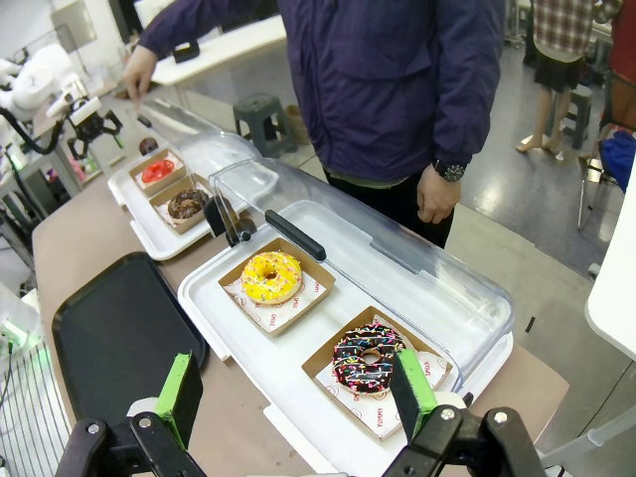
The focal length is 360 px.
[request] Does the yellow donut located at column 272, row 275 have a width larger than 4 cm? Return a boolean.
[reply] True
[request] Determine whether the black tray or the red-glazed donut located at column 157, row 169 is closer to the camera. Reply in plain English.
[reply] The black tray is nearer.
